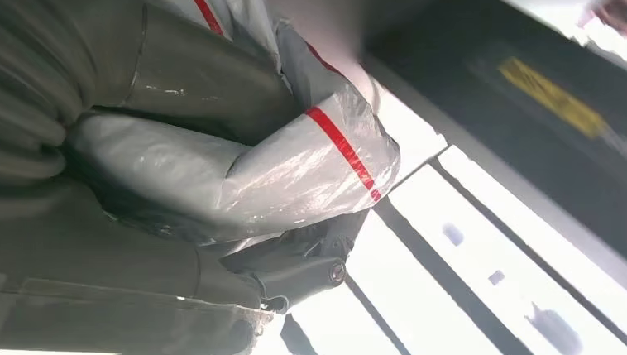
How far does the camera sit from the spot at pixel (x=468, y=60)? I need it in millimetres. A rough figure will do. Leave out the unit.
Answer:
372
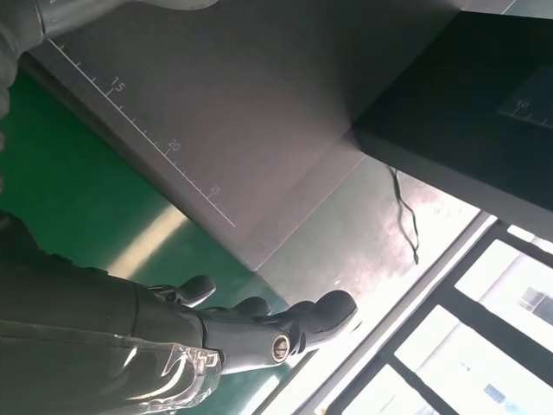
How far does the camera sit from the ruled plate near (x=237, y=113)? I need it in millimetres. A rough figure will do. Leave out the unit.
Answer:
265
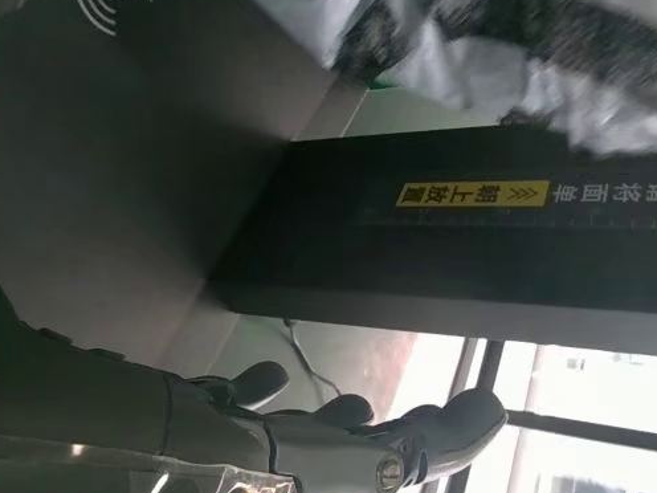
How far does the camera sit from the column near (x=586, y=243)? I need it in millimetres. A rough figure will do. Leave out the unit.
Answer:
302
